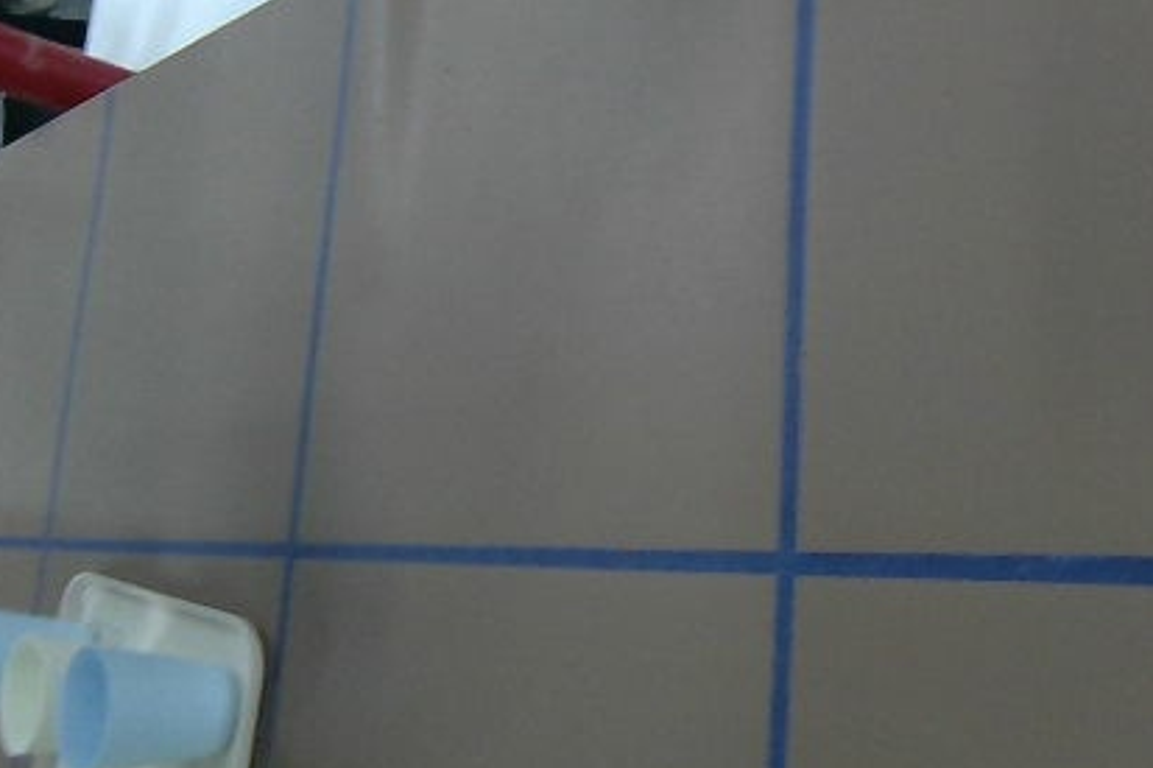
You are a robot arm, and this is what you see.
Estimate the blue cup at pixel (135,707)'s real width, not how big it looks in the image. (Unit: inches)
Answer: My estimate is 2.4 inches.
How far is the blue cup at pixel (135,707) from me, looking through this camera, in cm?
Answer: 73.5 centimetres, roughly.
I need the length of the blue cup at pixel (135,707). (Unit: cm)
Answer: I'd say 10.3 centimetres.
